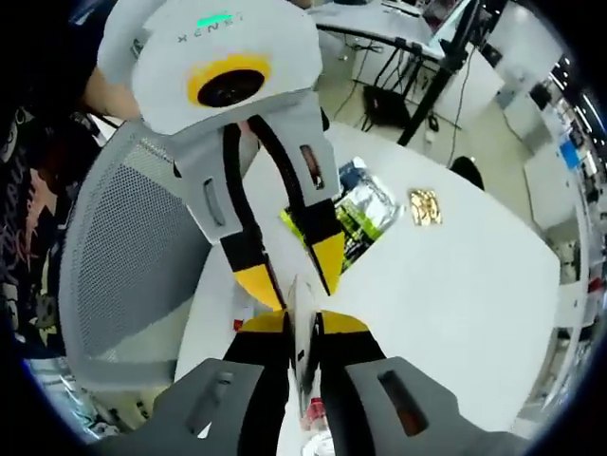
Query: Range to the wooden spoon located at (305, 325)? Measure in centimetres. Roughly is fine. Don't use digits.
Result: Wooden spoon not found.
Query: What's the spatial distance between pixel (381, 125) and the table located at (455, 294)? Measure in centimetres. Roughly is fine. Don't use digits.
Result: One hundred thirty-four centimetres.
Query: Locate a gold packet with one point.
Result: (424, 206)
